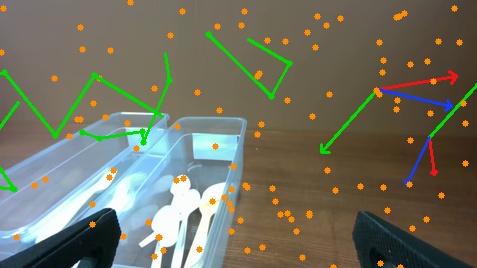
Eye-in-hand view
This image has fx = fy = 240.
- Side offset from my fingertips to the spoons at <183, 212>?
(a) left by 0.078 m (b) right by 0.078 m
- (a) left by 0.078 m
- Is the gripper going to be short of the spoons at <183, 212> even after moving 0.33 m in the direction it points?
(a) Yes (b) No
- (b) No
